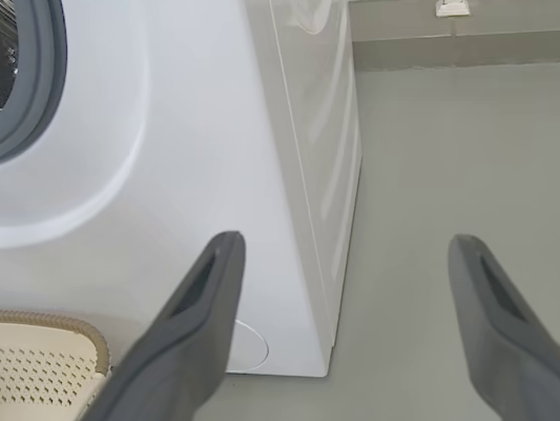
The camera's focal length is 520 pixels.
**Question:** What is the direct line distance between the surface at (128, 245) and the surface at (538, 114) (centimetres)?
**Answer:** approx. 70.3 centimetres

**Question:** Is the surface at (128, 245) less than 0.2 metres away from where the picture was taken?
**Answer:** no

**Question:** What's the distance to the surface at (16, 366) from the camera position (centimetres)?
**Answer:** approx. 57.5 centimetres

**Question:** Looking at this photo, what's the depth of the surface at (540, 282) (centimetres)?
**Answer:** approx. 58.7 centimetres

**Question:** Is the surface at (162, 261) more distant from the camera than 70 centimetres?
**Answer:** no

